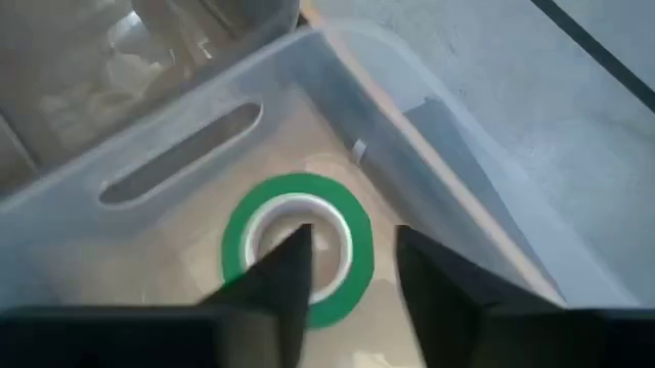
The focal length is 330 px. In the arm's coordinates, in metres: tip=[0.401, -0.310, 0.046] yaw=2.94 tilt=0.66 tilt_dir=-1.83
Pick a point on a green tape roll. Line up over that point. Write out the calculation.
Green tape roll: at (252, 209)
Where the gripper would land: (352, 245)
Gap right in the picture ≈ -0.039 m
Gap up in the picture ≈ 0.015 m
Picture right, in the arm's axes = (cos(yaw), sin(yaw)) = (cos(2.94), sin(2.94)) = (-0.980, 0.200)
Picture up, in the arm's axes = (-sin(yaw), cos(yaw)) = (-0.200, -0.980)
Move = gap right * picture right + gap up * picture up = -0.039 * (-0.980, 0.200) + 0.015 * (-0.200, -0.980) = (0.035, -0.022) m
New position = tip + move = (0.401, -0.310) + (0.035, -0.022) = (0.436, -0.332) m
Length of the move = sqrt(0.035^2 + (-0.022)^2) = 0.041 m
Lined up before the move (within 0.02 m)? 0.041 >= 0.02, so no
